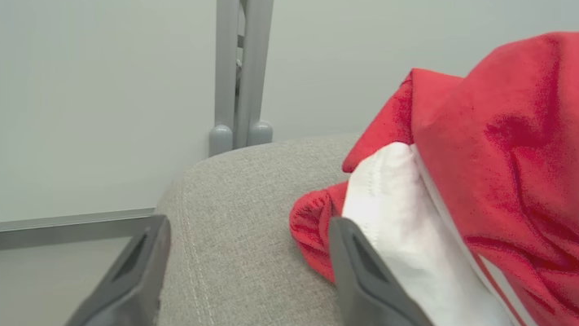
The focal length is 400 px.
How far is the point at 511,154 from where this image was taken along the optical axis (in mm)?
171

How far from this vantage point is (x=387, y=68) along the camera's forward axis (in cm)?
72.4

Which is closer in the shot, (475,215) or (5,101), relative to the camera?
(475,215)

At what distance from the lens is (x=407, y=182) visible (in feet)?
0.653

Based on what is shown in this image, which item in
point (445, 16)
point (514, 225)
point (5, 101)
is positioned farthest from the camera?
point (445, 16)

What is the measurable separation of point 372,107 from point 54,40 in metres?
0.521

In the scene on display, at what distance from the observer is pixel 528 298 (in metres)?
0.158

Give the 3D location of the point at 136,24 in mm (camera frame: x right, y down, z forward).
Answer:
(-211, -191, 561)

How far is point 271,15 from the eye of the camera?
2.030ft

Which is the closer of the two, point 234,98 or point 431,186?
point 431,186

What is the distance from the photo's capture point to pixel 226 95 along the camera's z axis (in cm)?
65.8

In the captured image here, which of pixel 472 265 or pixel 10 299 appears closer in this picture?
pixel 472 265

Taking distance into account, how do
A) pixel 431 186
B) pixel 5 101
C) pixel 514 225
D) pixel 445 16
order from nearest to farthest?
1. pixel 514 225
2. pixel 431 186
3. pixel 5 101
4. pixel 445 16

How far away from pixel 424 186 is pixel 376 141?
0.157 ft

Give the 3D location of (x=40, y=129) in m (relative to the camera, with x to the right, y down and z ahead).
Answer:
(-0.379, -0.056, 0.580)

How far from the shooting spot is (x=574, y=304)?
0.151m

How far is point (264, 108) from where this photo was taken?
690 mm

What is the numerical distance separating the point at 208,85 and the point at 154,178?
0.187m

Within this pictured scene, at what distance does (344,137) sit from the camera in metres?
0.430

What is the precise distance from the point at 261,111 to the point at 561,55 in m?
0.547

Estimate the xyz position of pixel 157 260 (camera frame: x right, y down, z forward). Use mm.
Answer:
(-31, 23, 91)

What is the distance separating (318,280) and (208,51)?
461 millimetres

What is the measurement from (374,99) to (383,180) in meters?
0.568
